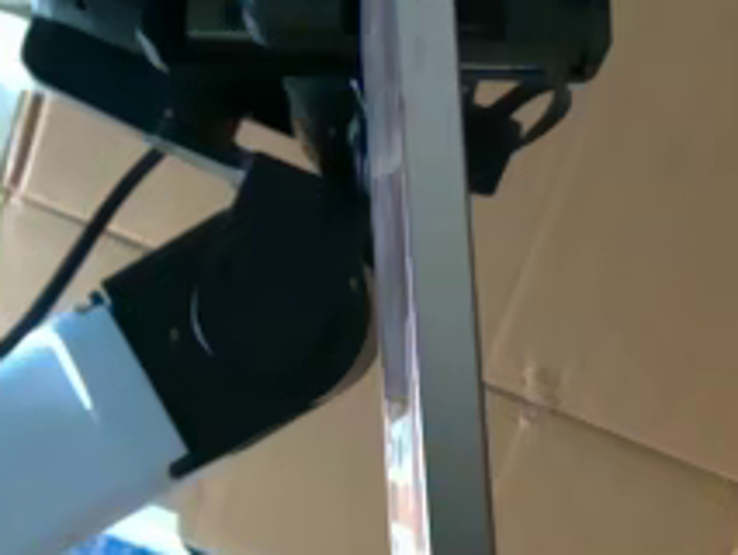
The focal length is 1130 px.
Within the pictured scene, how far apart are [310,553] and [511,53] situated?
0.71 meters

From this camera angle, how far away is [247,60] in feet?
0.79

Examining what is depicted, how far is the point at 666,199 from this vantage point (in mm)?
749

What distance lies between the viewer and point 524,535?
2.736 ft

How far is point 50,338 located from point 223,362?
4.6 cm

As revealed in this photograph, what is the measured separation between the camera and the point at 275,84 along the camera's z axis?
0.26m

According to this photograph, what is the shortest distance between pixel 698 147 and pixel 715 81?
45mm

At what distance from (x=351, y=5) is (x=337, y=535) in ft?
2.33

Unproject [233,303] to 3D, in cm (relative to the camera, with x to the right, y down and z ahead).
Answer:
(-3.4, 0.7, 29.6)

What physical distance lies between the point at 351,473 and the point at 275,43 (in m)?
0.67

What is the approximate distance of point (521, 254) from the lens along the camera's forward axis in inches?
30.93

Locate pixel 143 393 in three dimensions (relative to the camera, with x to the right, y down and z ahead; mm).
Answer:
(-57, 30, 296)

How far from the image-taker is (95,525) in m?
0.30

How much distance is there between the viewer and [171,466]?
29.5 centimetres

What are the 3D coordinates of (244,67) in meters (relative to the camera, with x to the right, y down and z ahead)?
(-0.026, -0.045, 0.244)

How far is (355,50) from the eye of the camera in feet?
0.70

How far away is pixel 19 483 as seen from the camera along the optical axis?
29.7 cm

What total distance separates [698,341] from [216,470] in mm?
381
